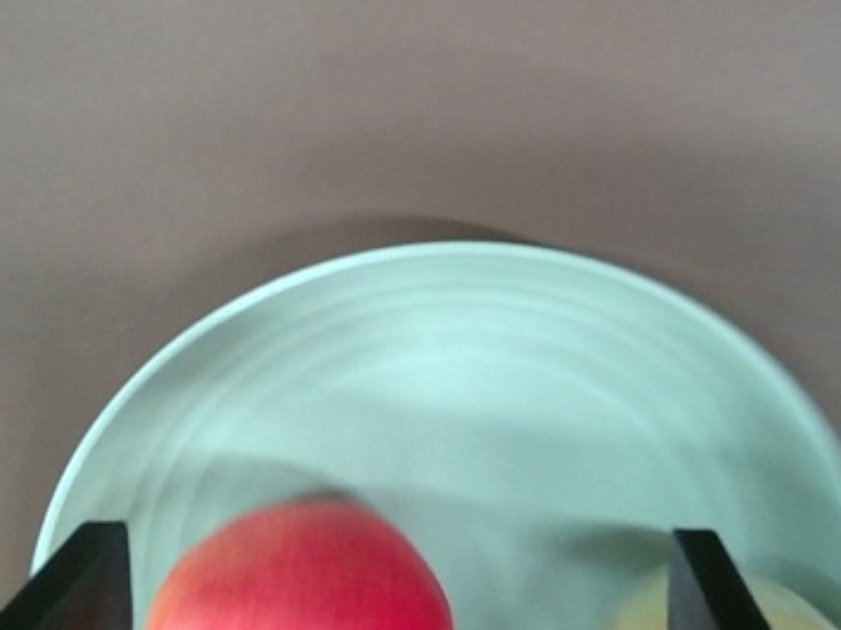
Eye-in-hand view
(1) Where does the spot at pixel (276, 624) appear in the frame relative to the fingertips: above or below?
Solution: below
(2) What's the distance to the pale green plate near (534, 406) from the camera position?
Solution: around 26cm
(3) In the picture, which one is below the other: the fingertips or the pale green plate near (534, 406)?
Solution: the fingertips
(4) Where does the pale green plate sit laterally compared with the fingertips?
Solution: 3cm to the right
